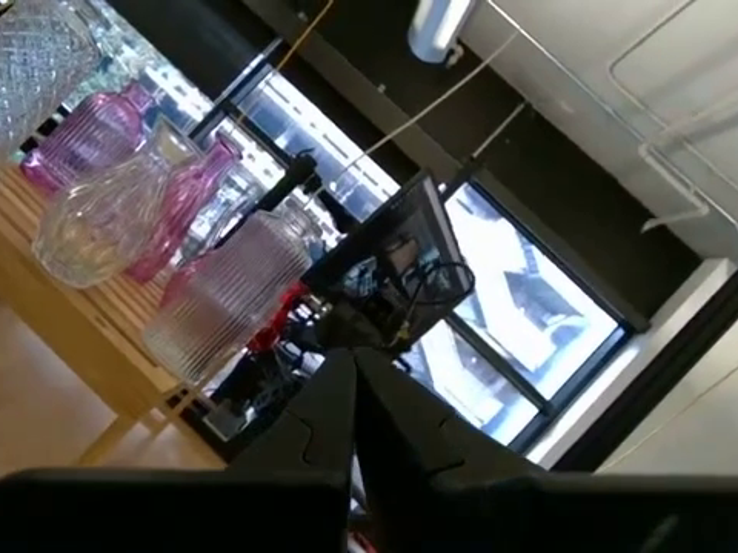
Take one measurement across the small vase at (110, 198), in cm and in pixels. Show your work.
Actual size ≈ 5.2 cm
Endpoints: (89, 177), (149, 237)
Apparent size = √((149 − 89)² + (237 − 177)²) = 85 px
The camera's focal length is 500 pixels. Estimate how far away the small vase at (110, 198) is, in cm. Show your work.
Distance = focal length × actual size / apparent size = 500 × 5.2 / 85 = 30.6 cm
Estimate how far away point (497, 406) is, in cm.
370.3
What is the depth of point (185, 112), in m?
3.57
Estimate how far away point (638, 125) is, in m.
3.11
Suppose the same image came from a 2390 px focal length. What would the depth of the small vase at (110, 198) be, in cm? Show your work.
Distance = focal length × actual size / apparent size = 2390 × 5.2 / 85 = 146.2 cm
